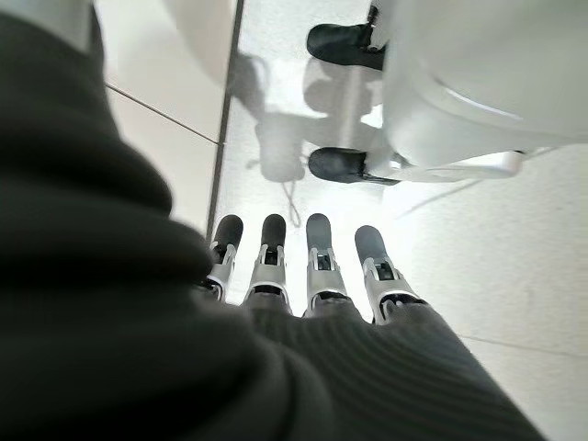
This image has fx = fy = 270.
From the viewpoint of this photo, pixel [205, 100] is 43.4 centimetres away.
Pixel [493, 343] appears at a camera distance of 51.4 centimetres.
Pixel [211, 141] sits 47.8 centimetres from the camera.
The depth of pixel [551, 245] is 48.9 centimetres.
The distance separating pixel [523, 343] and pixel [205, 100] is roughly 72.0 centimetres.
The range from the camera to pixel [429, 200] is 52.6 centimetres.
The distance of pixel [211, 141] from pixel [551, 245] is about 64.4 centimetres.
